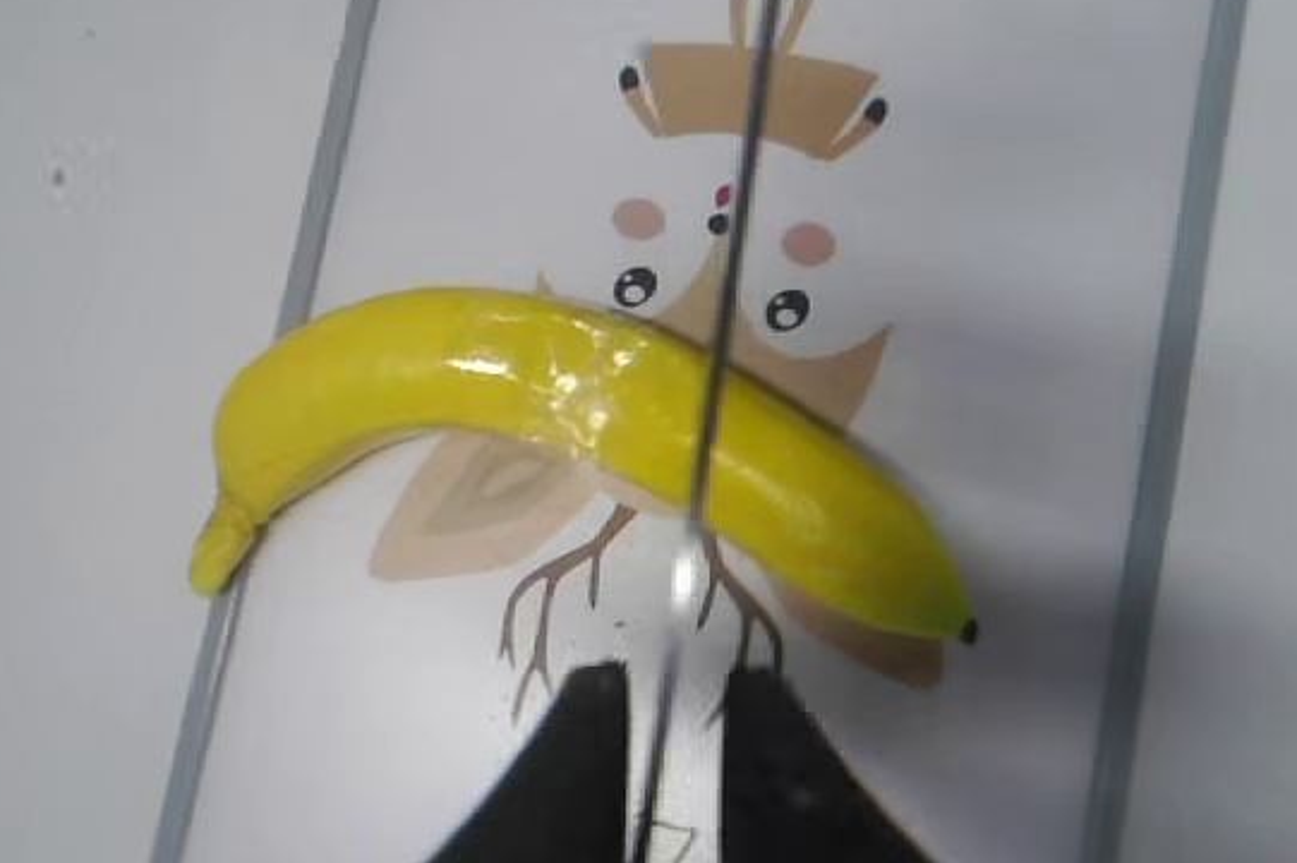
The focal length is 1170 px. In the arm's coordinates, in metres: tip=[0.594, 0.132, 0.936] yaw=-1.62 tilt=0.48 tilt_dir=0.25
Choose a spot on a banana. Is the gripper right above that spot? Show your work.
Banana: at (487, 375)
Going straight down, the gripper lands at: (769, 658)
Offset right in the image ≈ -0.060 m
Offset up in the image ≈ 0.062 m
Image right, in the arm's axes = (cos(yaw), sin(yaw)) = (cos(-1.62), sin(-1.62)) = (-0.049, -0.999)
Image up, in the arm's axes = (-sin(yaw), cos(yaw)) = (0.999, -0.049)
Move = offset right × image right + offset up × image up = -0.060 × (-0.049, -0.999) + 0.062 × (0.999, -0.049) = (0.065, 0.057) m
Target = tip + move = (0.594, 0.132) + (0.065, 0.057) = (0.659, 0.189) m
Distance to move = √(0.065² + 0.057²) = 0.086 m
Lined up (within 0.02 m)? 0.086 ≥ 0.02, so no
